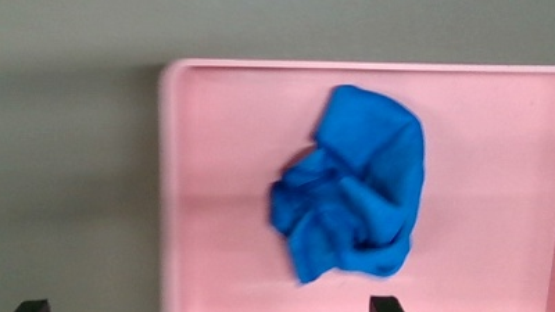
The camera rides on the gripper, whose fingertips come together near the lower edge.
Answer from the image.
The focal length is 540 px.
Query: The blue cloth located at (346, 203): left or right of the hand? Tell me briefly.
Result: Going by the photo, right.
Query: How much does the wrist need to advance for the fingertips to be even with the blue cloth? Tell me briefly.
Result: Roughly 0.202 m ahead of the tips.
Query: Along the line the hand is pointing, how far ahead of the fingertips does the pink bin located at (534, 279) lie? Tell me briefly.
Result: That'd be 0.260 m.
Query: Is the pink bin right of the gripper or left of it? Tell me briefly.
Result: For the pink bin, it's right.
